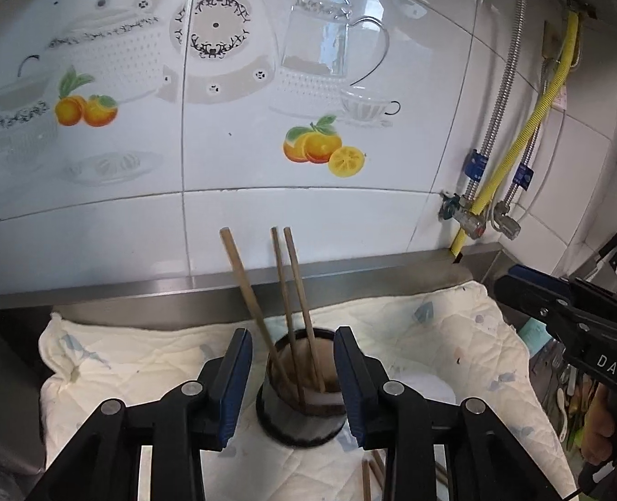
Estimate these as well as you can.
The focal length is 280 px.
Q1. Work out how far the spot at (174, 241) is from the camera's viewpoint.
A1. Approx. 284mm.

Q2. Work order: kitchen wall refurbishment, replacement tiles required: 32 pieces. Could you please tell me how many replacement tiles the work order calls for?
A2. The work order calls for 32 pieces.

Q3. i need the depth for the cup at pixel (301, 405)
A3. Approx. 221mm.

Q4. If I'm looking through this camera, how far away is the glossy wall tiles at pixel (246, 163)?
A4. Approx. 265mm.

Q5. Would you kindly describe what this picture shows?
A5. Black gripper fingers are positioned near a dark round container holding thin sticks on a cream quilted mat, in front of a tiled wall decorated with fruit and kitchenware.

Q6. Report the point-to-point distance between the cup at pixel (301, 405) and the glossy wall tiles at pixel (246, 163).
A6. Approx. 234mm.

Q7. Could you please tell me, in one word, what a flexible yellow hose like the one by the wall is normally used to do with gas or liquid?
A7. Convey

